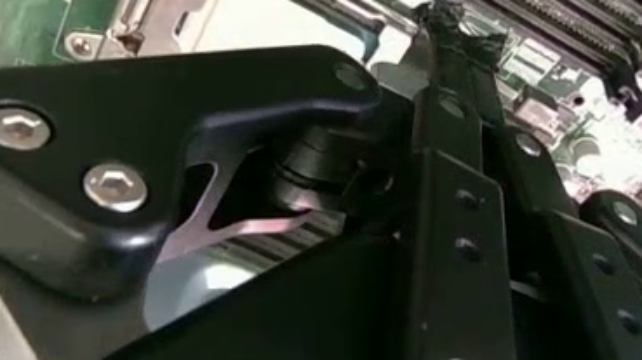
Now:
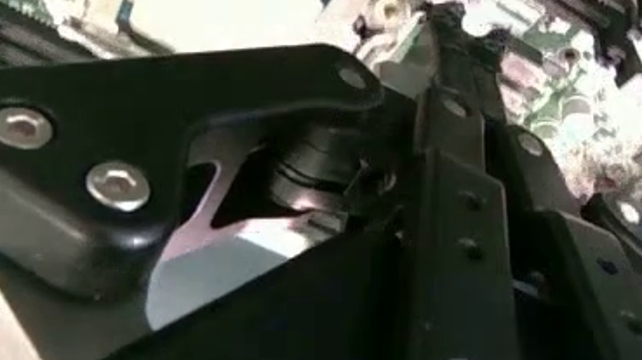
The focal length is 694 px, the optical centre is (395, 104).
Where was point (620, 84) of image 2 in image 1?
[631, 118]
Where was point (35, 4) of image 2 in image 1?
hidden
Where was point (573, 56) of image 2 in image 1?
[582, 102]
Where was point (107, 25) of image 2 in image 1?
hidden
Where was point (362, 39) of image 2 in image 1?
hidden
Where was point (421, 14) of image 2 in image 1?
hidden
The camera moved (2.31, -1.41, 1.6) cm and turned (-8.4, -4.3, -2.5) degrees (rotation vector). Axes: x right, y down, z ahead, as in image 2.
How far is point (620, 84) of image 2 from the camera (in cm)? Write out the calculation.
Match in image 1: (631, 118)
Lens distortion: small
With the camera's turn undone = (631, 118) rotated by (8.4, 4.3, 2.5) degrees = (694, 27)
Disparity in x = 694 − 620 = 74 px
Pixels from centre = 694 − 395 = 299 px
Depth = (focal length × move right − pixels from centre × move ahead) / disparity = (694 × 2.31 − 299 × 1.6) / 74 = (1603.14 − 478.4) / 74 = 1124.74 / 74 = 15.2 cm
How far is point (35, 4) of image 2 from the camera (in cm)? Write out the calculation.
Match in image 1: hidden, so can't triangulate
Depth by eye ≈ 18.6 cm
